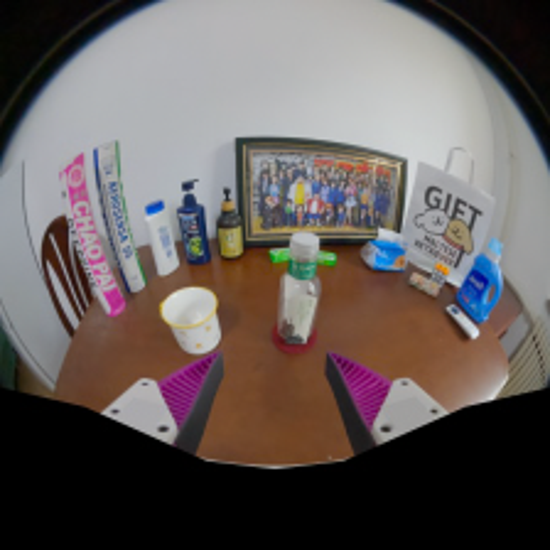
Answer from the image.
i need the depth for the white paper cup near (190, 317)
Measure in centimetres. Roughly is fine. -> 38 centimetres
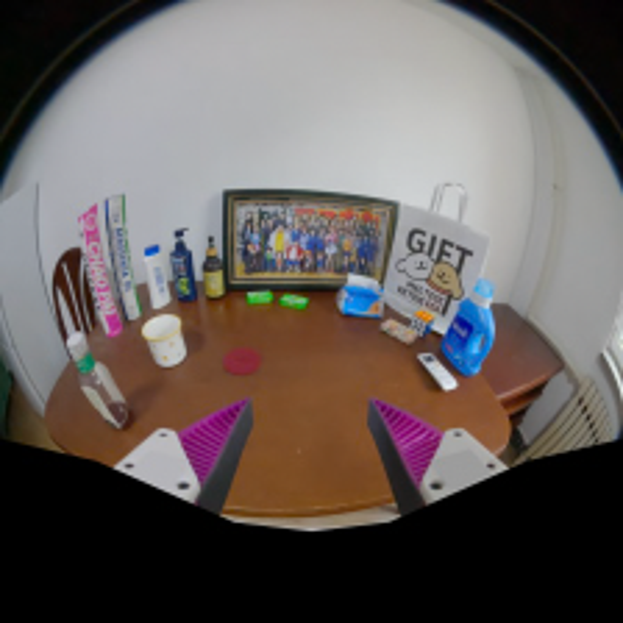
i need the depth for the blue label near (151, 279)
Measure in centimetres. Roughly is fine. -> 63 centimetres
